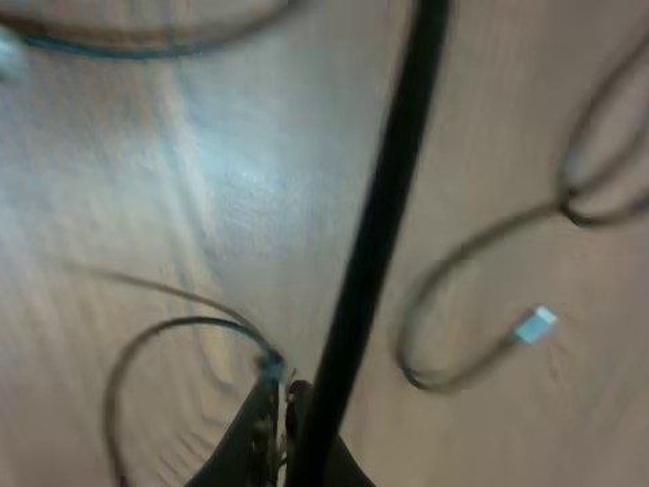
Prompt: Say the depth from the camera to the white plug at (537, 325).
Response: Roughly 35.5 centimetres.

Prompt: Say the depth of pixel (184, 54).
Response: Roughly 15.4 centimetres.

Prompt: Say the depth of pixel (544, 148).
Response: Roughly 25.7 centimetres.

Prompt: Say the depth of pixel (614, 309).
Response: Roughly 39.4 centimetres.

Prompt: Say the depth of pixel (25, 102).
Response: Roughly 13.9 centimetres.

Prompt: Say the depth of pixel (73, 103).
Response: Roughly 14.6 centimetres.

